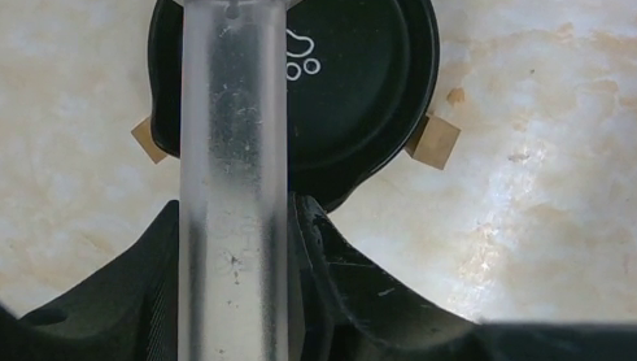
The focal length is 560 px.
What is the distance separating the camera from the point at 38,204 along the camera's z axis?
31.4cm

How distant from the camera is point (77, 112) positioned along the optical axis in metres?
0.301

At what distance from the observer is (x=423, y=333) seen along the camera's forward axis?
74mm

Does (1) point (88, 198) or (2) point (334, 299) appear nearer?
(2) point (334, 299)

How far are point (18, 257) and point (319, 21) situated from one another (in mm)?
226

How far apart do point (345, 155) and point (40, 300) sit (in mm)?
207

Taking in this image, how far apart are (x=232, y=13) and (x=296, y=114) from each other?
0.155 m

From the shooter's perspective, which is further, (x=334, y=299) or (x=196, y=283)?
(x=196, y=283)

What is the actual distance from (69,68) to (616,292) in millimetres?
323

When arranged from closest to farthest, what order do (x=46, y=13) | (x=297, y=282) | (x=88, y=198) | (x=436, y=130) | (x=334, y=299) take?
1. (x=334, y=299)
2. (x=297, y=282)
3. (x=436, y=130)
4. (x=46, y=13)
5. (x=88, y=198)

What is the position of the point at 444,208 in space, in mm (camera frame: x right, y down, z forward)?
(66, 14, 316)

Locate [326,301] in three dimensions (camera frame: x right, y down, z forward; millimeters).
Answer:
(1, 18, 89)

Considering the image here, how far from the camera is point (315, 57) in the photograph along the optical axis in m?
0.271

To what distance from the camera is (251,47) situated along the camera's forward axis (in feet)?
0.405

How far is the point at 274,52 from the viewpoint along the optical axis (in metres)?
0.125

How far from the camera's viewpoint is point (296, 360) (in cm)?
11.3

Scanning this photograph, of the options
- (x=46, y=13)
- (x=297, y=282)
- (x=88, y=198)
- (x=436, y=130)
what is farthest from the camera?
(x=88, y=198)

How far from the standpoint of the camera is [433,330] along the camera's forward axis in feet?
0.244

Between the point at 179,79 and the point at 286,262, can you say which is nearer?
the point at 286,262

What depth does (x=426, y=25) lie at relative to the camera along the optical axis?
0.795ft

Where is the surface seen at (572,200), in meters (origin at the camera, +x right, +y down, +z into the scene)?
(0.132, 0.010, 0.316)

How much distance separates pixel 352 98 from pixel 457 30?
69 mm
